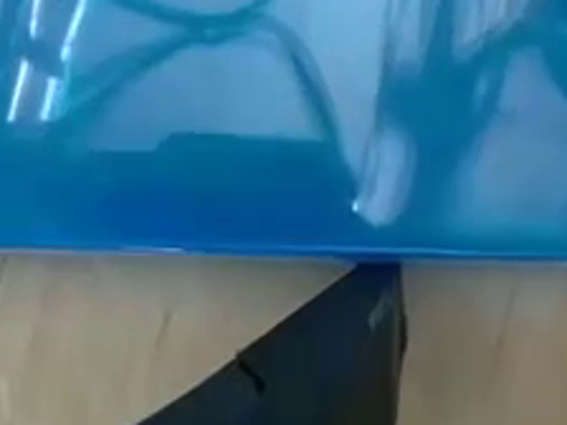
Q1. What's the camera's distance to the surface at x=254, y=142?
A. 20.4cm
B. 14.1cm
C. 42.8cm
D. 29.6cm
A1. B

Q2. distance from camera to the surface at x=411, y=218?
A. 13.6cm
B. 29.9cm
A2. A

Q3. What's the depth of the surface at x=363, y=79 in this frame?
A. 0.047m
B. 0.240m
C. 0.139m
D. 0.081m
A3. C

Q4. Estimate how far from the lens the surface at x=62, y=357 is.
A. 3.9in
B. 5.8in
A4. B

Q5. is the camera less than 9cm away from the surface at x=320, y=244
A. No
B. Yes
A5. A

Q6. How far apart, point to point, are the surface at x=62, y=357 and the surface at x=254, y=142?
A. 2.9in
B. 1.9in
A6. B

